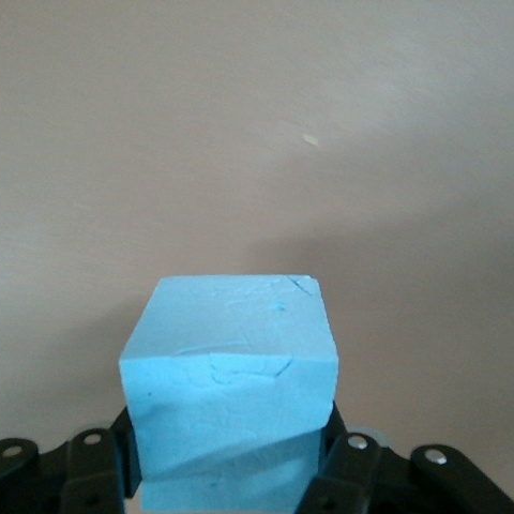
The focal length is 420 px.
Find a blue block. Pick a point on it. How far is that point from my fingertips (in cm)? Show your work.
Where the fingertips would meet: at (235, 418), depth ≈ 16.4 cm
Blue block: at (228, 361), depth ≈ 11.7 cm
Ahead = object depth - fingertip depth = 11.7 - 16.4 = -4.7 cm
Right of the fingertips ≈ 0.1 cm
Down from the fingertips ≈ -3.4 cm
Distance = √(ahead² + right² + down²) = √((-4.7)² + 0.1² + (-3.4)²) = 5.8 cm
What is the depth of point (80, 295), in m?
0.255
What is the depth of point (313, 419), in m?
0.124
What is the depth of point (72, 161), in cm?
24.7
